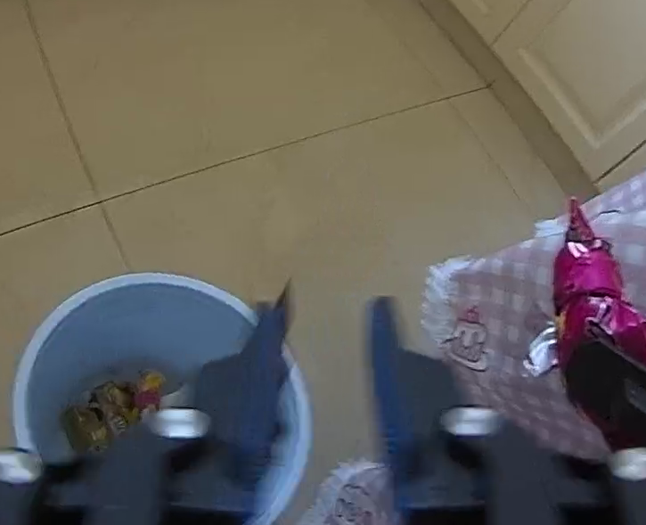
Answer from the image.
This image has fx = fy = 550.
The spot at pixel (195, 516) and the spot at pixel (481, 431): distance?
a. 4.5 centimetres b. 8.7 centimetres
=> a
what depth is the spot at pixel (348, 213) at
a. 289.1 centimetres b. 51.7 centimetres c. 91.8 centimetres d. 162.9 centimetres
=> c
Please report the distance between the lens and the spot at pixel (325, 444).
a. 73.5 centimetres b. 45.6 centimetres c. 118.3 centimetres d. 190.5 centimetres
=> a
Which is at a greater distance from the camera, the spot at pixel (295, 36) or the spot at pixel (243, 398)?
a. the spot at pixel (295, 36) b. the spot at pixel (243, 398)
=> a
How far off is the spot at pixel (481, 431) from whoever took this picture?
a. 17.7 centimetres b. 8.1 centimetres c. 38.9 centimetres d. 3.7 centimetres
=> b
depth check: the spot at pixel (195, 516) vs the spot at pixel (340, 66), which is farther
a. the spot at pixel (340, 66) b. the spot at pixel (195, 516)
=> a
